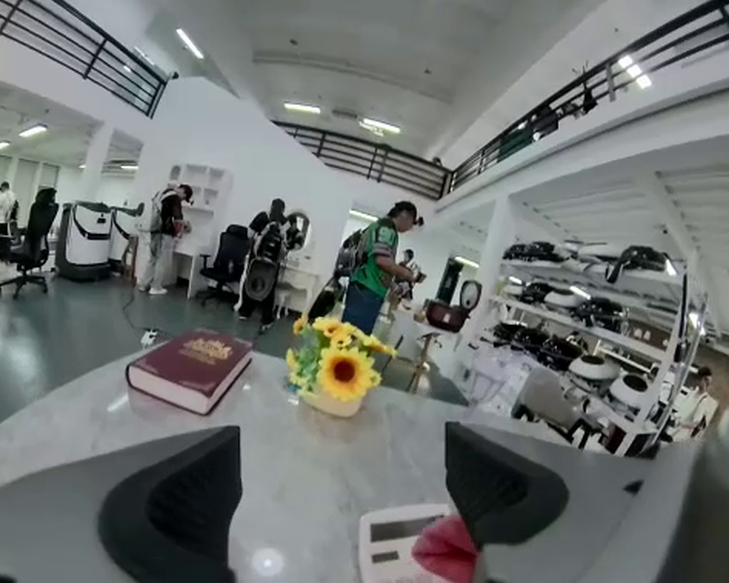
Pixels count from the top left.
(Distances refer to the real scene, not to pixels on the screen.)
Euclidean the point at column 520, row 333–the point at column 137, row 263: 4.7 m.
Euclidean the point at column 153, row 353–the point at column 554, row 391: 1.8 m.
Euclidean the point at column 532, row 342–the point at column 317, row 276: 2.6 m.
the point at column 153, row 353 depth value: 0.3 m.
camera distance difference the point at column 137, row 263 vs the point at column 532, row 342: 0.5 m.
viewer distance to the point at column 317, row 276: 3.2 m.
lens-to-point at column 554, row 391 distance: 1.1 m.
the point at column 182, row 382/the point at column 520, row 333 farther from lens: The point at column 520, row 333.
